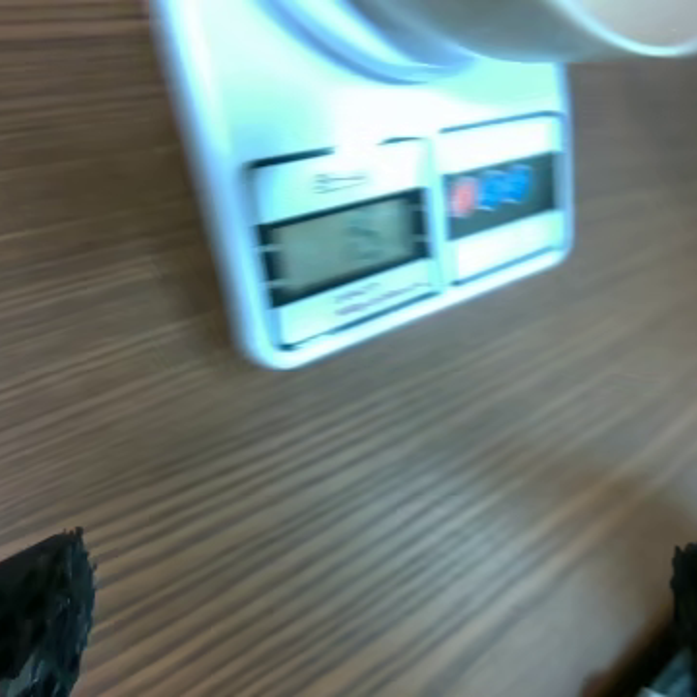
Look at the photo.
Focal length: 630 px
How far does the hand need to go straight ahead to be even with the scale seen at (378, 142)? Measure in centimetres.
Around 13.0 centimetres to go.
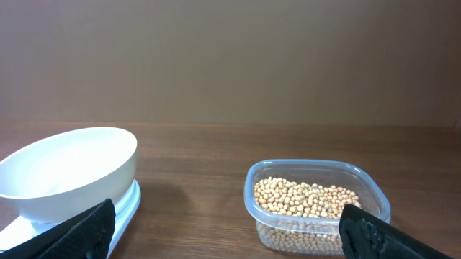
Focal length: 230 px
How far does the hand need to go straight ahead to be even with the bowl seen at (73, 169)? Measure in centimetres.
Around 23.1 centimetres to go.
